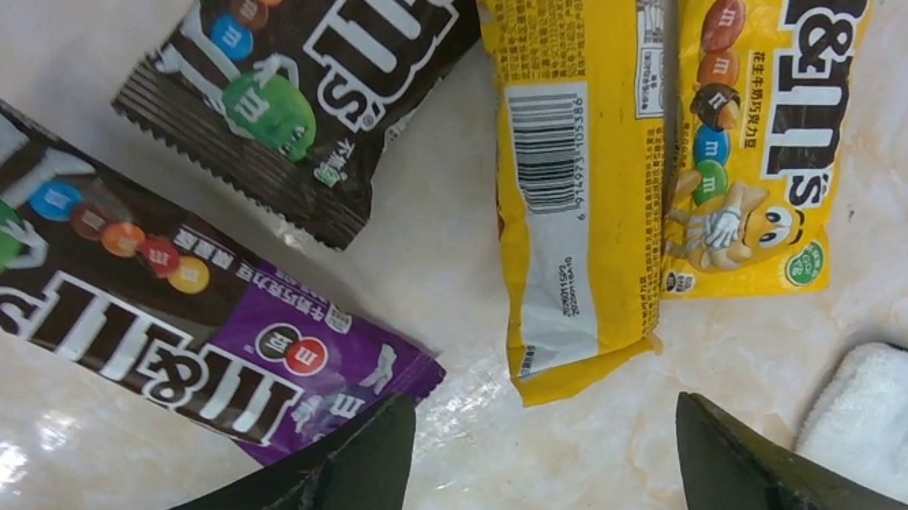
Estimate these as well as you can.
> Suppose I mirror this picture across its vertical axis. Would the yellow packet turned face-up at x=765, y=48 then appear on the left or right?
left
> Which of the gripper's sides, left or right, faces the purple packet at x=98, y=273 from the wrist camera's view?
left
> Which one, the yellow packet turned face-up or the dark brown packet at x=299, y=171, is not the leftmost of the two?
the yellow packet turned face-up
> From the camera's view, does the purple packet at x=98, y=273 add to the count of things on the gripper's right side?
no
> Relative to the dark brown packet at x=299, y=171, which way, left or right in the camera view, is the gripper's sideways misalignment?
right
